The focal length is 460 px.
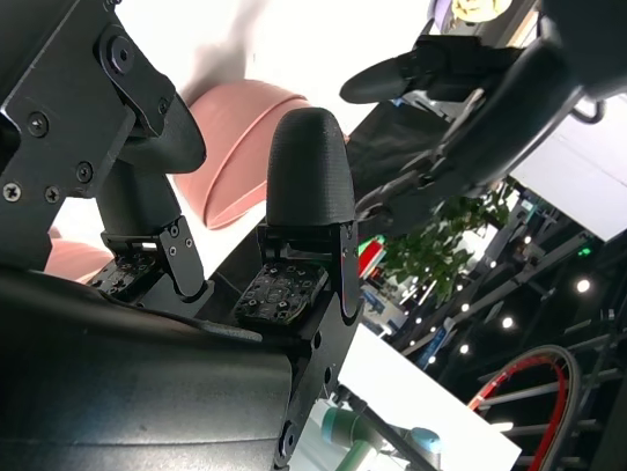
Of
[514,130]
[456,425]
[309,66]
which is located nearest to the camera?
[514,130]

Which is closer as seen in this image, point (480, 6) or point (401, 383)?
point (480, 6)

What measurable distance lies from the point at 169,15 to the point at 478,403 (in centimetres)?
556.5

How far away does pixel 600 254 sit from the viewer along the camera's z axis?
15.176 feet

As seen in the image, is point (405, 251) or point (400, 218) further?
point (405, 251)

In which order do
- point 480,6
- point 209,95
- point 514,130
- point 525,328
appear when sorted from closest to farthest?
point 514,130, point 209,95, point 480,6, point 525,328

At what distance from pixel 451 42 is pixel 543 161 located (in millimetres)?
2377

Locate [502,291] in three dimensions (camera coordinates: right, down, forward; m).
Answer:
(2.044, 0.601, 4.962)

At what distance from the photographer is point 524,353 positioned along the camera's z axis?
15.872 ft

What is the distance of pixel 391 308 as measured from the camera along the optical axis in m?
4.834

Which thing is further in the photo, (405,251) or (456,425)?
(405,251)

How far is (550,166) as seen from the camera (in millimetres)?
2369

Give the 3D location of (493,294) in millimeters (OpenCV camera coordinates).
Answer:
(1951, 641, 4980)

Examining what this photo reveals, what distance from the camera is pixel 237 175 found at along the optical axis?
0.291m

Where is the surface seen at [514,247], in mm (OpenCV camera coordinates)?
(2156, 124, 4935)

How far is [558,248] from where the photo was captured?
4856 mm

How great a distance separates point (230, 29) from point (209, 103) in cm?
5.4

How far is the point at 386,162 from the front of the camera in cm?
109.2

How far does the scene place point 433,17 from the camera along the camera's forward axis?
736 millimetres

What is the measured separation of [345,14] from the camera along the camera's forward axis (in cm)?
45.8

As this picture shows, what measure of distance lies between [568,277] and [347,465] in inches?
171.50

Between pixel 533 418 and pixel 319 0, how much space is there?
5313 millimetres

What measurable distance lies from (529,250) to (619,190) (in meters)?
2.787
